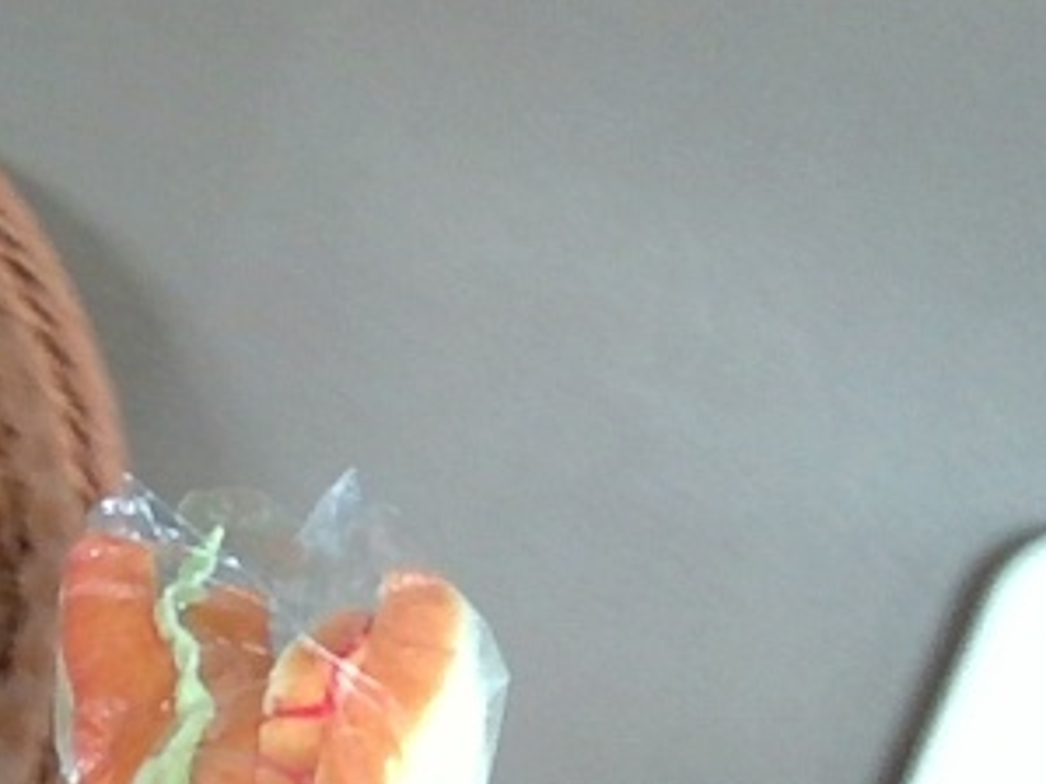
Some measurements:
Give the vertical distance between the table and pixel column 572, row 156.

about 0 millimetres

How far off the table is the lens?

about 407 millimetres

